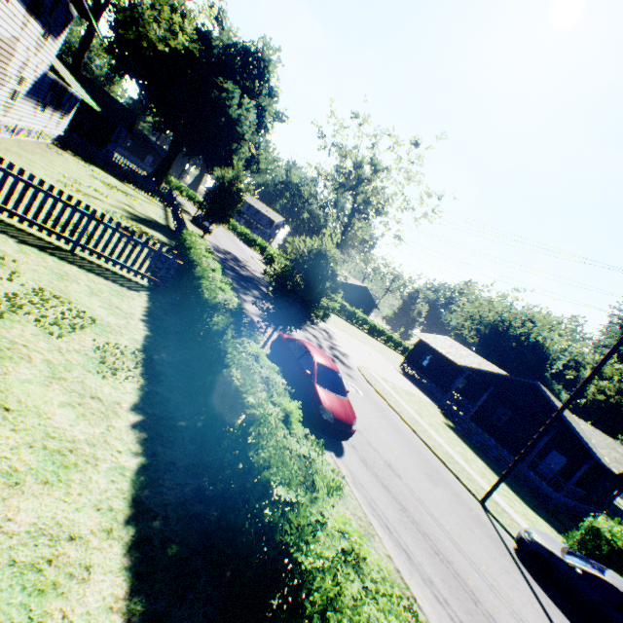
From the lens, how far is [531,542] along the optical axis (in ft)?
35.3

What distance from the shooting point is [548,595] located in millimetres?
9711

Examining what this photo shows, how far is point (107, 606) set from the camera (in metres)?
3.27

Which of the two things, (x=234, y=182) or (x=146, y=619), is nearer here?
(x=146, y=619)

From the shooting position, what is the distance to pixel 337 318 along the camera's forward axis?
4409cm

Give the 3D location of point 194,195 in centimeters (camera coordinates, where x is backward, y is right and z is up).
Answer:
(-6806, -2563, 2542)

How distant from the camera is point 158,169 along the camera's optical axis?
160 feet

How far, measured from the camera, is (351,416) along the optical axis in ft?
32.8

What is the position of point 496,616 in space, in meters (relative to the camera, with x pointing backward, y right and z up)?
(-7.16, 4.26, -7.01)

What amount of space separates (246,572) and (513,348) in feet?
206

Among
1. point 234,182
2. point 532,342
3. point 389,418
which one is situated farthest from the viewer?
point 532,342

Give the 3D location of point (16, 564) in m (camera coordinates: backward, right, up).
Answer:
(-3.13, -2.97, -2.54)

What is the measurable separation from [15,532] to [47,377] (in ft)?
8.86

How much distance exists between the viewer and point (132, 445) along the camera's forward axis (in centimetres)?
518

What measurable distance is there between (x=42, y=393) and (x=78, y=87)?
28815mm

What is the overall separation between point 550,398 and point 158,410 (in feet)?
86.7

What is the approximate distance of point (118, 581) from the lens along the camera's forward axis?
138 inches

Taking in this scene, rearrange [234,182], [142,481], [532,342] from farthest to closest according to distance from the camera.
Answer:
1. [532,342]
2. [234,182]
3. [142,481]

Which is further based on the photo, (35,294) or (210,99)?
(210,99)

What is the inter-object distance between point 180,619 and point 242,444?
196 cm

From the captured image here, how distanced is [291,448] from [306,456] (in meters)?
0.56

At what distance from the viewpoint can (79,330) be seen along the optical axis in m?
6.92
